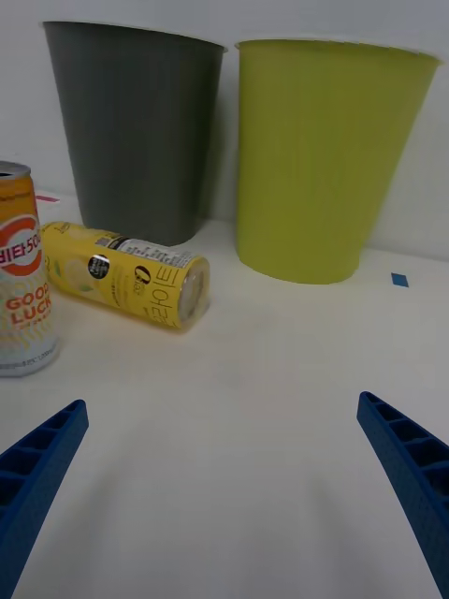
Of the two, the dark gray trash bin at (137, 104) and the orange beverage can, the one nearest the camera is the orange beverage can.
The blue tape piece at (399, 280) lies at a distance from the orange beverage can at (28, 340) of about 41.7 centimetres.
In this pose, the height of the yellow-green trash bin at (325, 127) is 22.4 centimetres.
